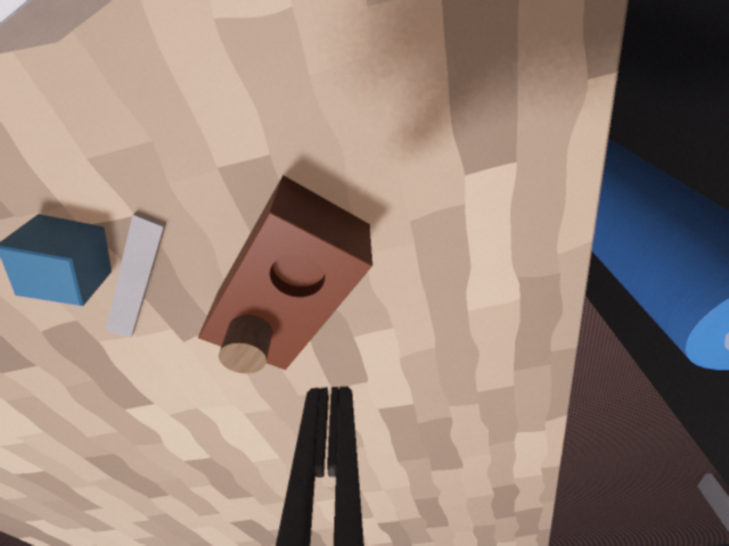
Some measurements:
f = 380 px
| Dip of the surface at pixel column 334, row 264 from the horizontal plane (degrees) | 0 |
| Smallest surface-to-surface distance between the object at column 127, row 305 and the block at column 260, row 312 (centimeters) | 3.9 |
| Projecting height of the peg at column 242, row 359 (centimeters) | 2.0 |
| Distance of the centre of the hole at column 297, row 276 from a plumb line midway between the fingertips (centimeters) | 2.6 |
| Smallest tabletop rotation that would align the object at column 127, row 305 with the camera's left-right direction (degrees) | 60 |
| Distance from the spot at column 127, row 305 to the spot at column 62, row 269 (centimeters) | 5.6 |
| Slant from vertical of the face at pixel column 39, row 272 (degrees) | 90 |
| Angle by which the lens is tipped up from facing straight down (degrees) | 38 |
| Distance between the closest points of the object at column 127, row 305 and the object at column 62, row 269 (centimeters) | 0.5 |
